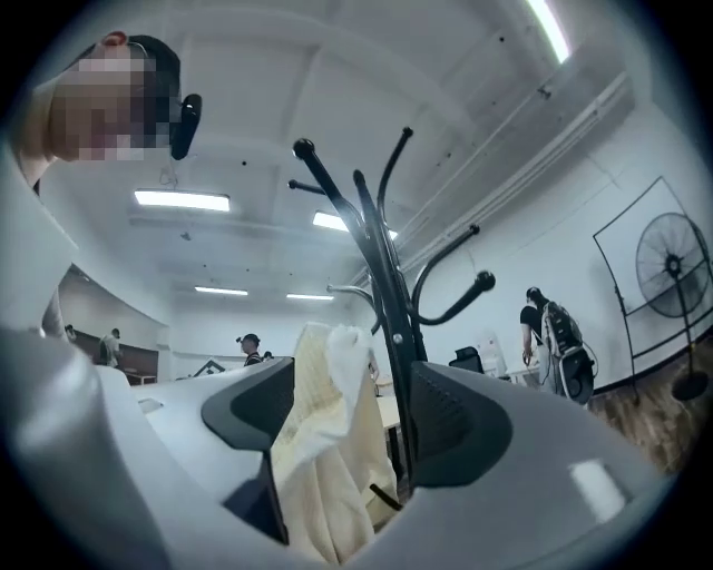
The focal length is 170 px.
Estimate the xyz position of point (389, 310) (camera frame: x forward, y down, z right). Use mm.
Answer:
(229, 42, 49)

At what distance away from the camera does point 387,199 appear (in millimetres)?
2697

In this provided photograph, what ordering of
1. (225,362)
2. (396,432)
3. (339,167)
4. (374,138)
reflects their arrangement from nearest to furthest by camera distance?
1. (396,432)
2. (374,138)
3. (339,167)
4. (225,362)

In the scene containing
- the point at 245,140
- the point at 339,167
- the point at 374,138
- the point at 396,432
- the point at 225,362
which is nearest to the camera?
the point at 396,432

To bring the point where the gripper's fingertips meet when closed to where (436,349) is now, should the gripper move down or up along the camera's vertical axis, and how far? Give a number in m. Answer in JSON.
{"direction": "down", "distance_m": 1.206}

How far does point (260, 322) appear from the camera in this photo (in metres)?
4.321

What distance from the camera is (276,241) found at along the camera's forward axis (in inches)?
114.73

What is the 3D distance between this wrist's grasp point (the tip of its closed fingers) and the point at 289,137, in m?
2.472

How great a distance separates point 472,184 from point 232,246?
14.661 ft

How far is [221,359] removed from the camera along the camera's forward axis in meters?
3.448

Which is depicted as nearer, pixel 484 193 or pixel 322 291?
pixel 484 193

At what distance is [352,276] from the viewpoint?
4532 millimetres

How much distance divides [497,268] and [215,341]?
6.182m

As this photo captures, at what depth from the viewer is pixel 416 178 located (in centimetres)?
239.6

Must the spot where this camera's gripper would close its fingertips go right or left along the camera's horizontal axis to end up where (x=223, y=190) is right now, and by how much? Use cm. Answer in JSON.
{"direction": "left", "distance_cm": 192.6}

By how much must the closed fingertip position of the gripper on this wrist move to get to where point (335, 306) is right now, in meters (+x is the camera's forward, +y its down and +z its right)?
(5.586, 0.854, -0.620)

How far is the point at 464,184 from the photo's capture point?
229.3 cm

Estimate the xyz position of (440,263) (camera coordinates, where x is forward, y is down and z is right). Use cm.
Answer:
(293.2, -31.7, 161.3)

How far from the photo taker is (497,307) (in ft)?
6.400

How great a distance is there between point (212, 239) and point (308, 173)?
2220mm

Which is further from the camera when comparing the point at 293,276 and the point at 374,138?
the point at 293,276

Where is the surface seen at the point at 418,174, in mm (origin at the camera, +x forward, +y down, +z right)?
(2331, -1694, 1023)

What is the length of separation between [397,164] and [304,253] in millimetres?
2414

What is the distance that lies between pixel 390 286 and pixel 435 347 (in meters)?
3.181

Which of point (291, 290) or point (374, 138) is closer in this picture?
point (374, 138)

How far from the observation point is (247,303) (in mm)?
4348

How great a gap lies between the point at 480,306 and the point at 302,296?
3588mm
